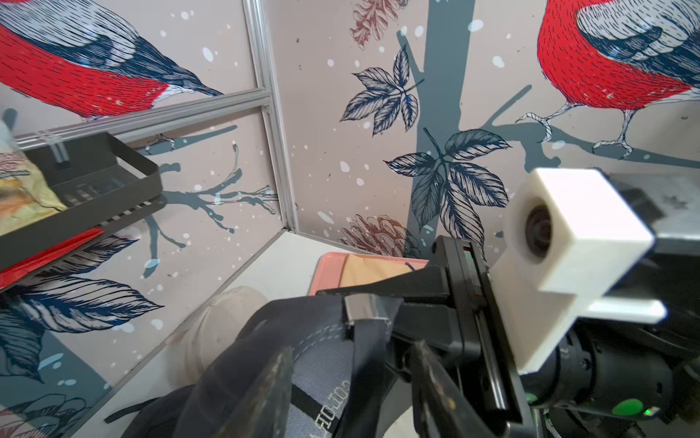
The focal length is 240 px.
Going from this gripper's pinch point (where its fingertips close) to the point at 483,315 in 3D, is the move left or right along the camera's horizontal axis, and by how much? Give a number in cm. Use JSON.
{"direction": "right", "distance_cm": 7.5}

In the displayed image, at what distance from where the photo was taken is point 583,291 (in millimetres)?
78

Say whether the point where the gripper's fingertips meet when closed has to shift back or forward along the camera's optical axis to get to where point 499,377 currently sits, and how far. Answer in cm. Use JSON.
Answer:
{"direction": "forward", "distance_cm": 2.2}

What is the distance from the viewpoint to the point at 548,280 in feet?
0.26

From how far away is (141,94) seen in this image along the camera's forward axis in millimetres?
461

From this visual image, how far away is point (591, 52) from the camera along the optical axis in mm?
416

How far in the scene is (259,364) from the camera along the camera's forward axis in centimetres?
10.7

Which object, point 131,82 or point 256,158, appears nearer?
point 131,82

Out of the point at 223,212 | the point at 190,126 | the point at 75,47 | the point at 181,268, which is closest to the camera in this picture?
the point at 75,47

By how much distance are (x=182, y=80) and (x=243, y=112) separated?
0.17 m

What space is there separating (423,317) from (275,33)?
720 mm

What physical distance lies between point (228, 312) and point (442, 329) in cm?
46.8

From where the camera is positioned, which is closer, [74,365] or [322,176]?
[74,365]

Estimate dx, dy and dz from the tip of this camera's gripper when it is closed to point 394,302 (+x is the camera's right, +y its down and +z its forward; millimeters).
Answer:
(25, -6, 38)

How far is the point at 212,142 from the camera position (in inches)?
24.39

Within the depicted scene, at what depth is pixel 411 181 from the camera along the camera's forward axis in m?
0.66

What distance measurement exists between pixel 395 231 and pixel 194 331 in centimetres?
55.2

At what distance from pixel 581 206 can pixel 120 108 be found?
0.62 meters

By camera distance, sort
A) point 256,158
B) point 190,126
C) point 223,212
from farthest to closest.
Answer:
point 256,158 → point 223,212 → point 190,126

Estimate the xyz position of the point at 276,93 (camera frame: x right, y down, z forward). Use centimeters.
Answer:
(-20.1, -31.9, 69.2)

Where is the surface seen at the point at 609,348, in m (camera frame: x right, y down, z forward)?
(0.148, 0.071, 0.139)

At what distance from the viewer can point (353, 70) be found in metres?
0.59

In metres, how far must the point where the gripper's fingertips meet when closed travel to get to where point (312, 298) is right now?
0.04

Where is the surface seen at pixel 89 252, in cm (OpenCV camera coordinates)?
(-46.7, 6.4, 44.2)

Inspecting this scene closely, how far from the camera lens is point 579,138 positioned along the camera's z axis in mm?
478

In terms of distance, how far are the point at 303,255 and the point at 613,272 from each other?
0.73 m
